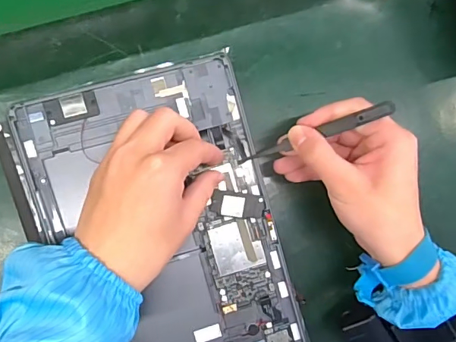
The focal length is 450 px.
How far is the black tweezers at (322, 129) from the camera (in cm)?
32.9
